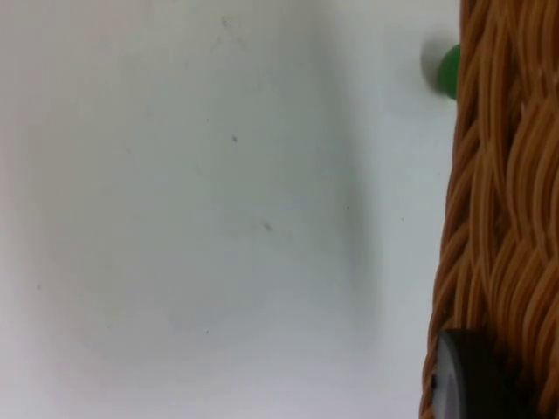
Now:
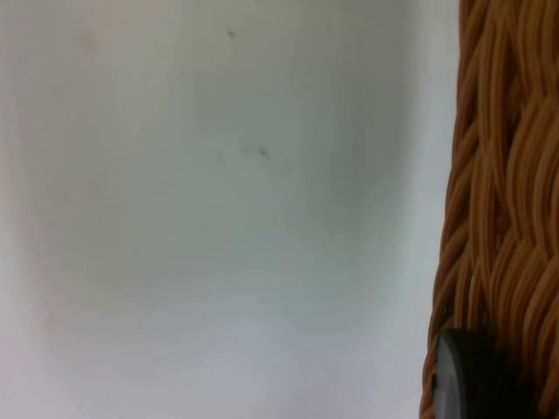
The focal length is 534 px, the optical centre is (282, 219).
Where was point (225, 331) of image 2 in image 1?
[248, 385]
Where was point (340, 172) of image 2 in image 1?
[335, 241]
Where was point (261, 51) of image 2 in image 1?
[260, 150]
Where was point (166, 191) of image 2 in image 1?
[191, 262]
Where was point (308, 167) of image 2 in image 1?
[307, 238]
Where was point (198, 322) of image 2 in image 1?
[223, 377]
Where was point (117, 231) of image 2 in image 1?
[153, 296]
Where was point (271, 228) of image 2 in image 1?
[280, 291]
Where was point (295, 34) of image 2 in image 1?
[285, 136]
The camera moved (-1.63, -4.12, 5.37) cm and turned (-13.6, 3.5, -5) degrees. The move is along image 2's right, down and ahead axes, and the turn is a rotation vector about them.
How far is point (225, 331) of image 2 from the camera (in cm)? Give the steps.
Same point in image 1: (248, 385)
Lens distortion: small
With the camera's turn undone = (248, 385) rotated by (13.6, -3.5, 5) degrees = (209, 249)
Parallax in y = 249 − 331 = -82 px
Pixels from centre = 249 − 219 = 30 px
Depth = (focal length × move down − pixels from centre × move ahead) / parallax = (534 × (-4.12) − 30 × 5.37) / (-82) = (-2200.08 − 161.1) / (-82) = -2361.18 / (-82) = 28.8 cm
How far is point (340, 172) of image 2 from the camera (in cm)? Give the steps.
Same point in image 1: (335, 241)
Lens distortion: small
With the camera's turn undone = (335, 241) rotated by (13.6, -3.5, 5) degrees = (306, 116)
Parallax in y = 116 − 172 = -56 px
Pixels from centre = 116 − 219 = -103 px
Depth = (focal length × move down − pixels from centre × move ahead) / parallax = (534 × (-4.12) − (-103) × 5.37) / (-56) = (-2200.08 − (-553.11)) / (-56) = -1646.97 / (-56) = 29.4 cm
